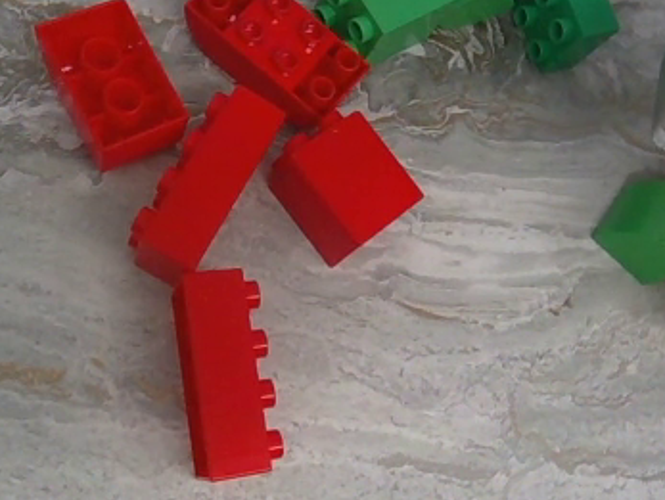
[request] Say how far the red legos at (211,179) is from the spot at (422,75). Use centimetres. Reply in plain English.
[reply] The red legos at (211,179) and the spot at (422,75) sit about 11.5 cm from each other.
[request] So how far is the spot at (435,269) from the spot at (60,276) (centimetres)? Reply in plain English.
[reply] The spot at (435,269) and the spot at (60,276) sit about 13.8 cm from each other.
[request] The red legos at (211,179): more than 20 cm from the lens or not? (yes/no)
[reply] Yes
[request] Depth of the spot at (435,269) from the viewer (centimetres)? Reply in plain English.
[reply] From the look of it, the spot at (435,269) is 29.2 cm from the camera.
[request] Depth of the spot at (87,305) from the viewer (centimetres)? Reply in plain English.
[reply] The z-distance from the camera to the spot at (87,305) is 24.8 cm.
